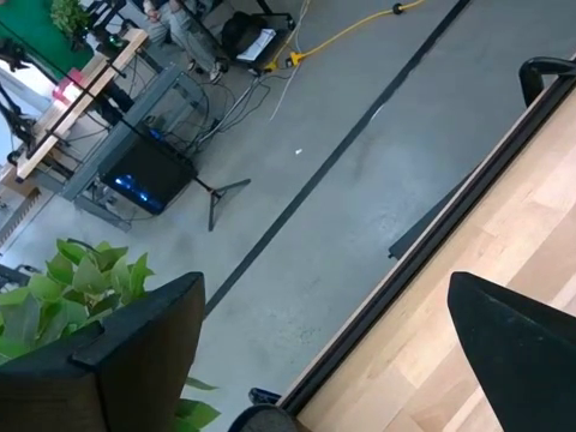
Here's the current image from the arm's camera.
- How long would a straight line from the spot at pixel <29, 108> to the spot at pixel <227, 179> be?
(A) 1.26 meters (B) 1.85 meters
- (B)
- Next, the distance between the spot at pixel <231, 251> and the spot at pixel <418, 261>.
(A) 1.70 meters (B) 3.56 meters
- (A)
- Tell me the distance between the camera and the spot at pixel <390, 131>.
(A) 0.48 meters (B) 1.94 meters (C) 0.77 meters (D) 1.22 meters
- (B)
